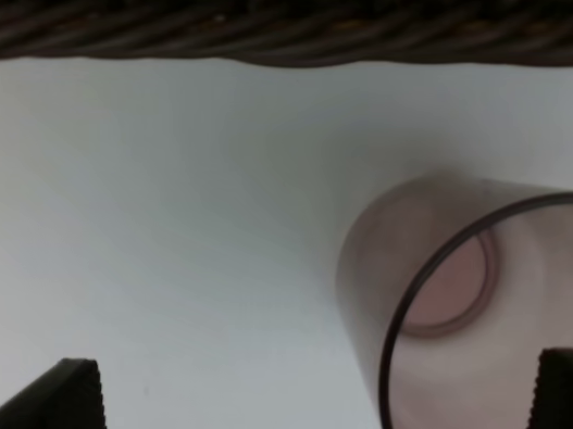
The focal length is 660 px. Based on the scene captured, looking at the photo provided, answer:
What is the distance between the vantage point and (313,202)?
202 mm

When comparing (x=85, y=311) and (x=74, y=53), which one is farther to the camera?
(x=85, y=311)

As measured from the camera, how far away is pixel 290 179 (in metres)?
0.200

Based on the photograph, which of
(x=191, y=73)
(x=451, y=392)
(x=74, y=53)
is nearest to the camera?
(x=74, y=53)

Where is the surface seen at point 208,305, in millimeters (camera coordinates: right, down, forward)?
(-24, 28, 205)

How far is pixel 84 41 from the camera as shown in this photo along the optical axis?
0.327 feet

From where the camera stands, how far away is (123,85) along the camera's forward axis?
19.3 centimetres

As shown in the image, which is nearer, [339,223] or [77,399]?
[77,399]

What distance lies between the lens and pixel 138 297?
0.203 meters

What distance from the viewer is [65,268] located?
0.201 metres

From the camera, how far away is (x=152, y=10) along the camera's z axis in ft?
0.326

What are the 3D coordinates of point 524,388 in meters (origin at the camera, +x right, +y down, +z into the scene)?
(0.077, 0.056, 0.214)

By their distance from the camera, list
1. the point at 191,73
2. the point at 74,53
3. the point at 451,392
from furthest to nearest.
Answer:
the point at 451,392
the point at 191,73
the point at 74,53

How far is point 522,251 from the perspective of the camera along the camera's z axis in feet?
0.680

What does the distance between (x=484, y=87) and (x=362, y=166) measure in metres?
0.044

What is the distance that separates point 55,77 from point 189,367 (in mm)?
95

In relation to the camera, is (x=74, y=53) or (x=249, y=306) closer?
(x=74, y=53)

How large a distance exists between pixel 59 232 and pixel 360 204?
9.1 cm

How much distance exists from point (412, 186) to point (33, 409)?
13.3 centimetres

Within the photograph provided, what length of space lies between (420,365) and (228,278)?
2.66 inches

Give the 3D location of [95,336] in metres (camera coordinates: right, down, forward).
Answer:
(-0.058, 0.037, 0.204)

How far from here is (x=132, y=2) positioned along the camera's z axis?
0.099 metres
